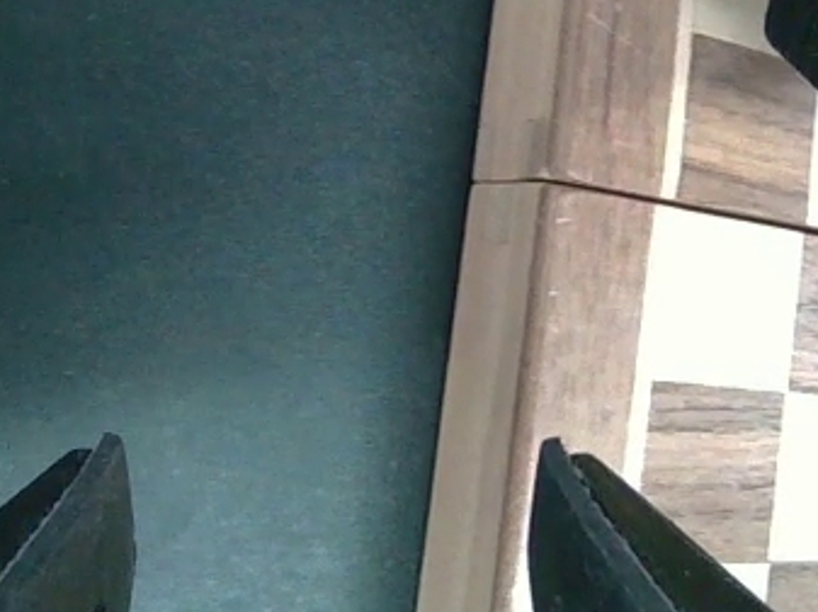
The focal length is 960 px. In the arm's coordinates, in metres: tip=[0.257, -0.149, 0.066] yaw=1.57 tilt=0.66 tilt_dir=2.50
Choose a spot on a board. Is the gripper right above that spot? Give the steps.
Board: at (709, 295)
Spot straight below the gripper: (179, 405)
Error right in the picture ≈ 0.084 m
Error up in the picture ≈ 0.018 m
Picture right, in the arm's axes = (cos(yaw), sin(yaw)) = (cos(1.57), sin(1.57)) = (0.001, 1.000)
Picture up, in the arm's axes = (-sin(yaw), cos(yaw)) = (-1.000, 0.001)
Move = error right × picture right + error up × picture up = 0.084 × (0.001, 1.000) + 0.018 × (-1.000, 0.001) = (-0.018, 0.084) m
New position = tip + move = (0.257, -0.149) + (-0.018, 0.084) = (0.239, -0.065) m
Distance to move = √((-0.018)² + 0.084²) = 0.086 m
Lined up (within 0.02 m)? 0.086 ≥ 0.02, so no
